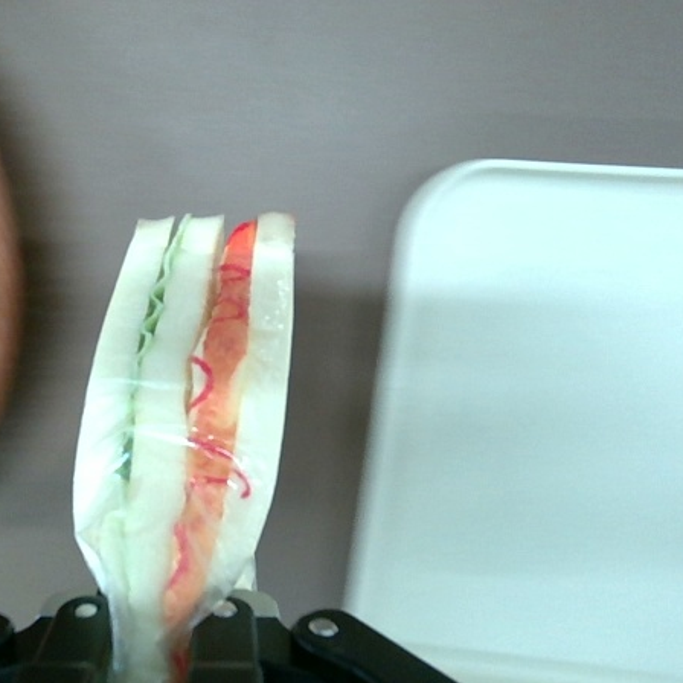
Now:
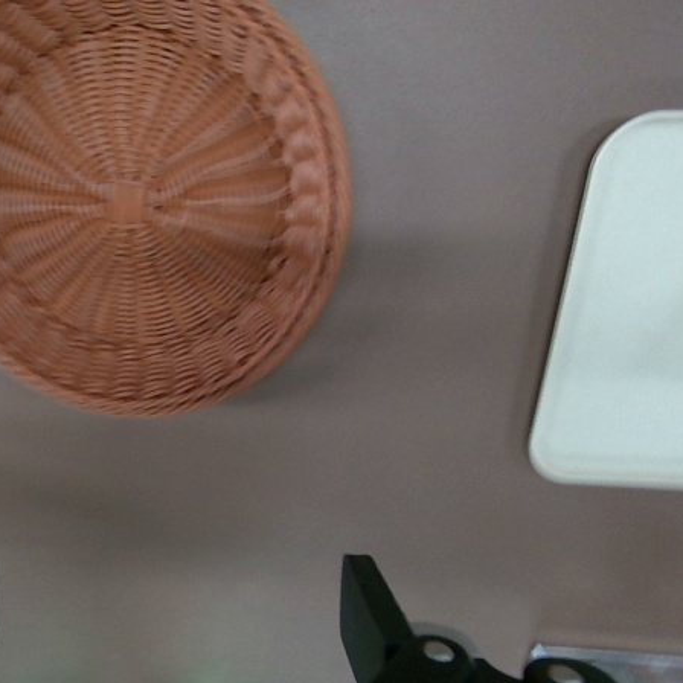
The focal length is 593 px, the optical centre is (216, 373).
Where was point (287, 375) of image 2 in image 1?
[10, 496]
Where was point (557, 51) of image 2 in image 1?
[334, 60]
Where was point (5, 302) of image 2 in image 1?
out of view
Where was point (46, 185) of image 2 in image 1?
out of view
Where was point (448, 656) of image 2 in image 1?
on the gripper
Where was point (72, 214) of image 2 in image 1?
out of view
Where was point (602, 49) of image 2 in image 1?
[397, 62]
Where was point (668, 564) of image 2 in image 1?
out of view
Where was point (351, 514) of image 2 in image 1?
out of view
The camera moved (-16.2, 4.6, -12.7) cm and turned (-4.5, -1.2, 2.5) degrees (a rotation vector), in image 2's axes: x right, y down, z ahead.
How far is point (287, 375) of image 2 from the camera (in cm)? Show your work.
Same point in image 1: (10, 496)
Lens distortion: small
Corrected for the turn = (10, 496) rotated by (4.5, 1.2, -2.5) degrees = (31, 456)
Shift in x = 31 − 287 = -256 px
Pixels from centre = 31 − 216 = -185 px
Depth = (focal length × move right − pixels from centre × move ahead) / shift = (593 × (-16.2) − (-185) × (-12.7)) / (-256) = (-9606.6 − 2349.5) / (-256) = -11956.1 / (-256) = 46.7 cm
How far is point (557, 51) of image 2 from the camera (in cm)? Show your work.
Same point in image 1: (334, 60)
Lens distortion: small
Corrected for the turn = (334, 60) rotated by (4.5, 1.2, -2.5) degrees = (337, -9)
Shift in x = 337 − 557 = -220 px
Pixels from centre = 337 − 216 = 121 px
Depth = (focal length × move right − pixels from centre × move ahead) / shift = (593 × (-16.2) − 121 × (-12.7)) / (-220) = (-9606.6 − (-1536.7)) / (-220) = -8069.9 / (-220) = 36.7 cm
